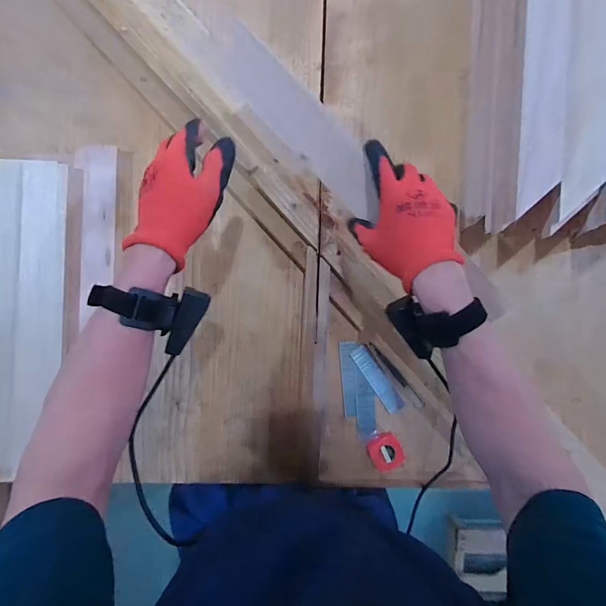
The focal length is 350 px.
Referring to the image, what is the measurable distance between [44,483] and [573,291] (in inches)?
27.67

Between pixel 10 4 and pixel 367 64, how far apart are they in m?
0.56

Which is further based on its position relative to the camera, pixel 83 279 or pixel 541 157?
pixel 83 279

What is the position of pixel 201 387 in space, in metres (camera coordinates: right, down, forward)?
(-0.154, 0.129, 0.527)

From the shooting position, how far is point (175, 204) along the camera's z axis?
1.109ft

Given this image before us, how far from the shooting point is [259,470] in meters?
0.53

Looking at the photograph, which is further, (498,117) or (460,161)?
(460,161)

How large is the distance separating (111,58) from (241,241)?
0.33 m

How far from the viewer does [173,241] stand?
0.33m

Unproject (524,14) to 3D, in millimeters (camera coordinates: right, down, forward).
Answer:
(265, -346, 415)

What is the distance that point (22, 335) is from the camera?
491 millimetres

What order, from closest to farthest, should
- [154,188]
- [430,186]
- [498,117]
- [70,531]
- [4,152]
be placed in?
[70,531], [154,188], [430,186], [498,117], [4,152]

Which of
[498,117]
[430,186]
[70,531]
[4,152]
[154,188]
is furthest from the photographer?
[4,152]

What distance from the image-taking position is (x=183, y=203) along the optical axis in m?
0.34

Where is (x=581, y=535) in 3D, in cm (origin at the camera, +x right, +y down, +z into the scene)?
(21.0, 17.6, 26.2)

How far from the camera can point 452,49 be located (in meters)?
0.55

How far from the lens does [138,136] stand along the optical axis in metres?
0.52

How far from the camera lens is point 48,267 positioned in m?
0.49

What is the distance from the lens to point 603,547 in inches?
10.08

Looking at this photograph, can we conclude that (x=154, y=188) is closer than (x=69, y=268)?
Yes

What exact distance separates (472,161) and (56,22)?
2.185 feet

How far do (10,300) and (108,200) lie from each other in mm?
199
